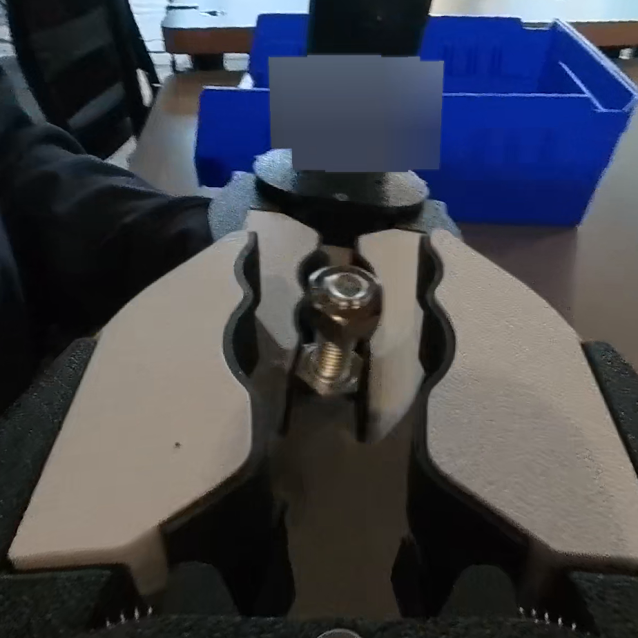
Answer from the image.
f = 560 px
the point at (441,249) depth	11.3 centimetres
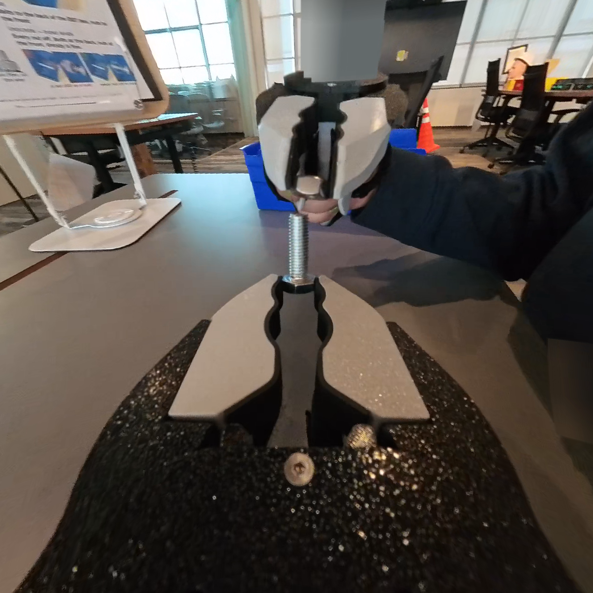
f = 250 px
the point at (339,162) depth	11.1 centimetres
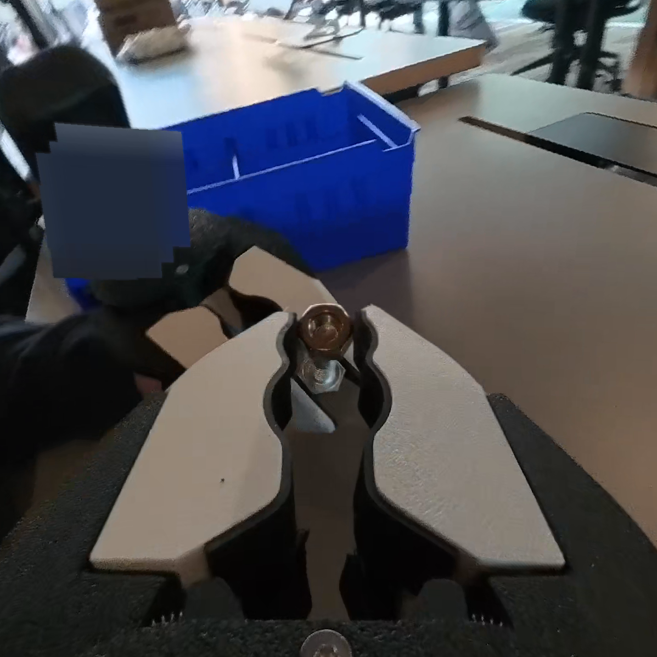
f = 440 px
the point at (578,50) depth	222.8 centimetres
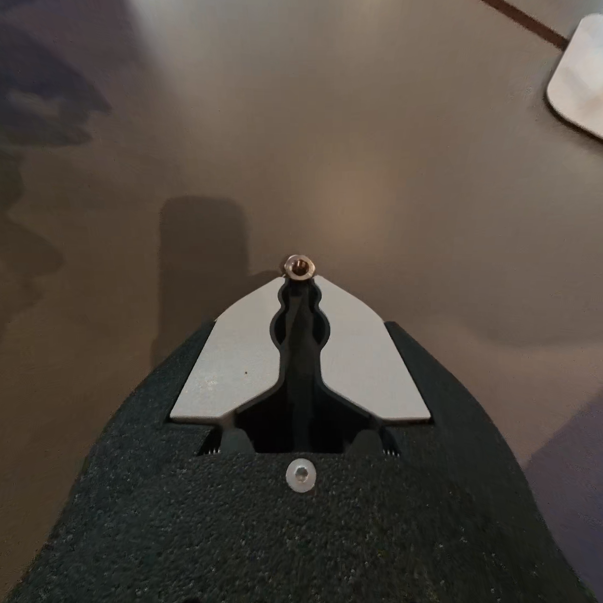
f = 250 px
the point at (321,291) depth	11.2 centimetres
